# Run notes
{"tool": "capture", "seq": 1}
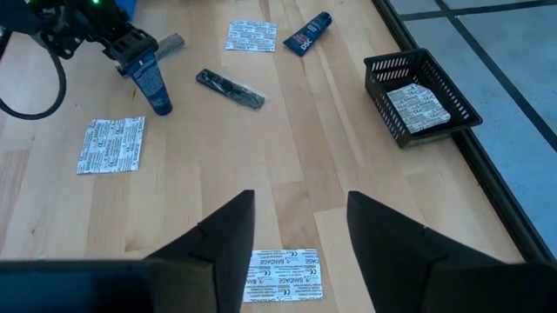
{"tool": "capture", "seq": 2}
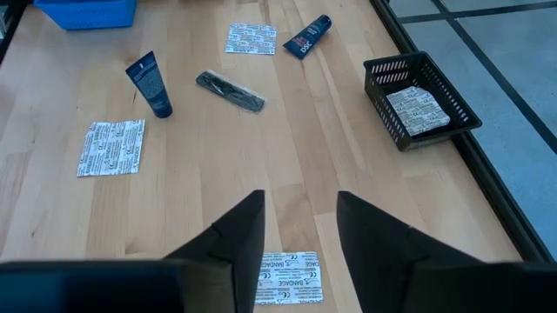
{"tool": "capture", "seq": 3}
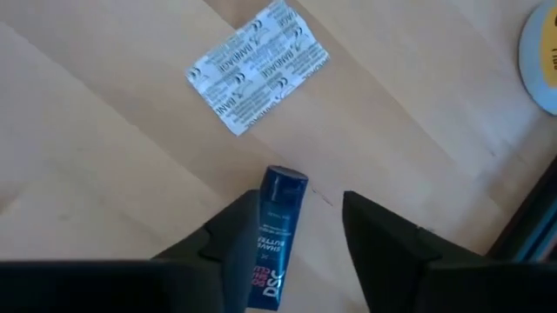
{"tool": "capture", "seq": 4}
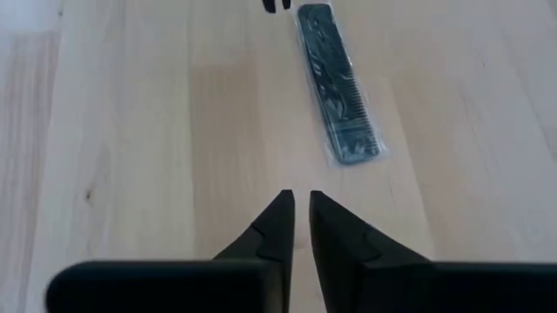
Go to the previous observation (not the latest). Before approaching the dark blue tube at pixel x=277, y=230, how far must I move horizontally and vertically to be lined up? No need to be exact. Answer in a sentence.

You point straight at the dark blue tube at pixel x=277, y=230 after moving 0 inches left and 2 inches down.

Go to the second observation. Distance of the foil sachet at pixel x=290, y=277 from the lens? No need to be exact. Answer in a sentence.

Relative to the camera, the foil sachet at pixel x=290, y=277 sits at a depth of 13 inches.

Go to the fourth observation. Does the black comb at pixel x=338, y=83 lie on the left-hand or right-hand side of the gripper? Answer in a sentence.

To reach the black comb at pixel x=338, y=83, the hand has to go right.

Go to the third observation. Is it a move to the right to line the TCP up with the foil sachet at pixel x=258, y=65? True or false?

false

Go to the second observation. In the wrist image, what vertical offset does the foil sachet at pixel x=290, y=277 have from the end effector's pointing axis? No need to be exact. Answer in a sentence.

Viewed through the wrist-mounted camera, the foil sachet at pixel x=290, y=277 is displaced vertically from the gripper's boresight by 8 inches down.

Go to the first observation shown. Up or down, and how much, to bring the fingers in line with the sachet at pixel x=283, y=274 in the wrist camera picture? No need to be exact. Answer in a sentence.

In the eye-in-hand camera, the up/down gap between the gripper's aim and the sachet at pixel x=283, y=274 is 7 inches down.

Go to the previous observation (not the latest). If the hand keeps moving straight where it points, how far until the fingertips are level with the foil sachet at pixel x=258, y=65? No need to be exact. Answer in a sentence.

The along-axis distance from the fingertips to the foil sachet at pixel x=258, y=65 works out to 4 inches.

